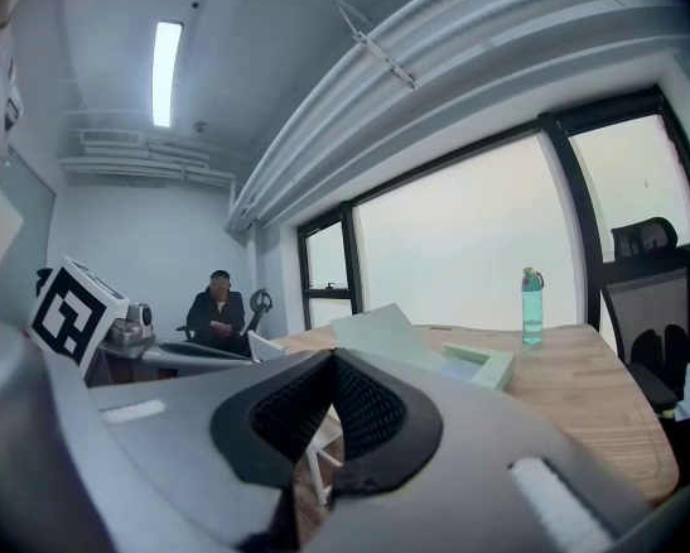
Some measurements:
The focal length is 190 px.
Is the surface at (347, 174) nearer to the point the photo was taken from than the surface at (221, 187)? Return JSON.
Answer: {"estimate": true}
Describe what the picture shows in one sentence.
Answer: A wide-angle view from a gripper with dark textured fingers shows an office with a wooden table holding a bottle and an open pale green box or folder, large windows, and a person sitting in a chair in the background.
Checking: how far is the surface at (273, 203) from the green folder at (379, 333)? Give it in meters. A rough figure will do. Return JSON.
Answer: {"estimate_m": 1.9}
Say the depth of the green folder at (379, 333). Give it in meters. A rough figure will do. Return JSON.
Answer: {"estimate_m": 0.7}
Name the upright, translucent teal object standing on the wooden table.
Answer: A water bottle
I want to know how far the surface at (286, 196) is from the surface at (264, 331). Give it in meters. A rough figure will do. Return JSON.
Answer: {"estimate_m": 2.0}
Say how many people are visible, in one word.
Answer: One
